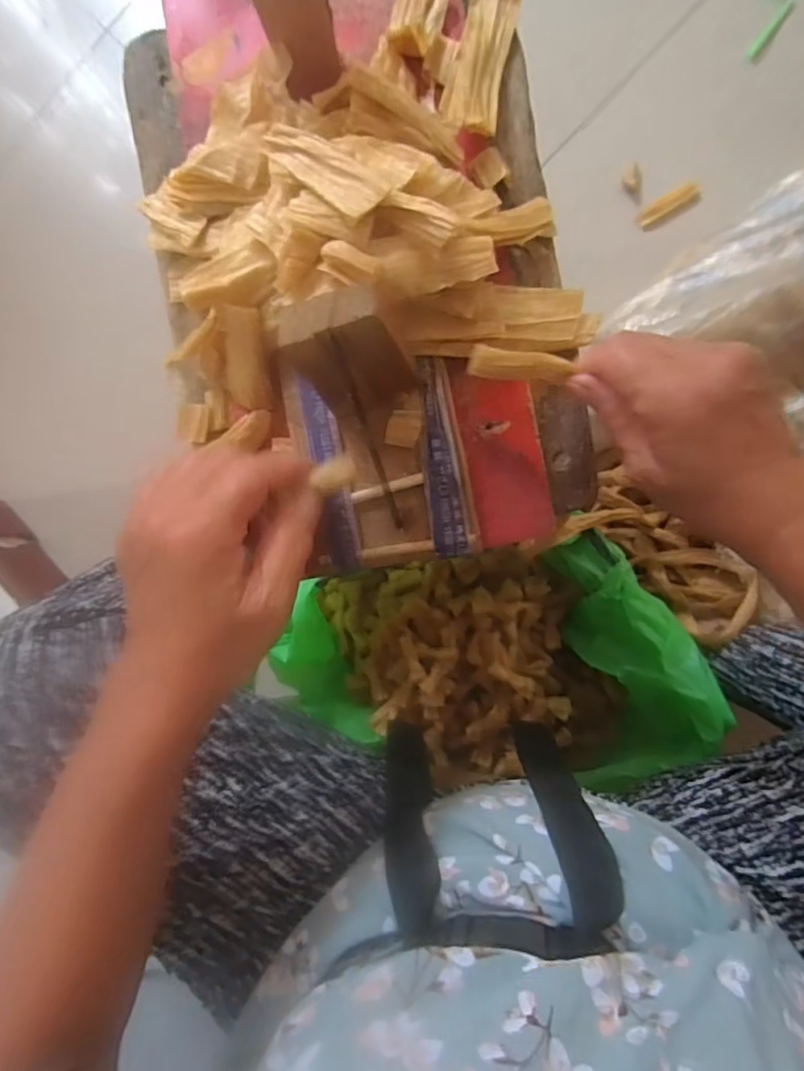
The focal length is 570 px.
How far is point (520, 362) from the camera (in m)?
0.271
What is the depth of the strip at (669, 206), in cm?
70.5
